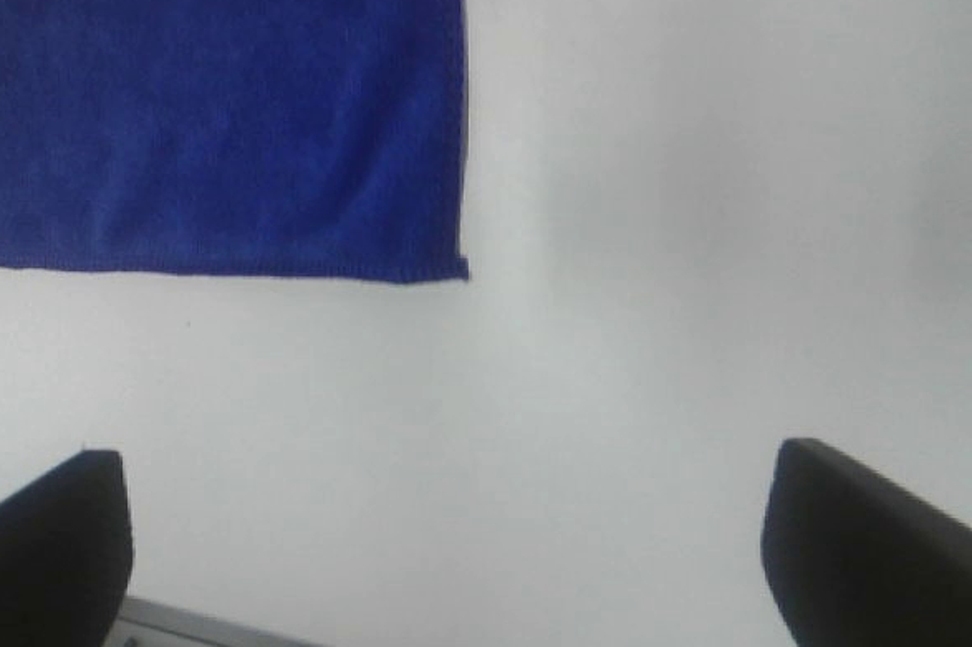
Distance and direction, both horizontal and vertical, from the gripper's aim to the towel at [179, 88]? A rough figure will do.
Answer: 7 centimeters left, 4 centimeters up
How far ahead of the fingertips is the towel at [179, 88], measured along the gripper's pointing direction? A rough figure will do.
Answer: 13 centimeters
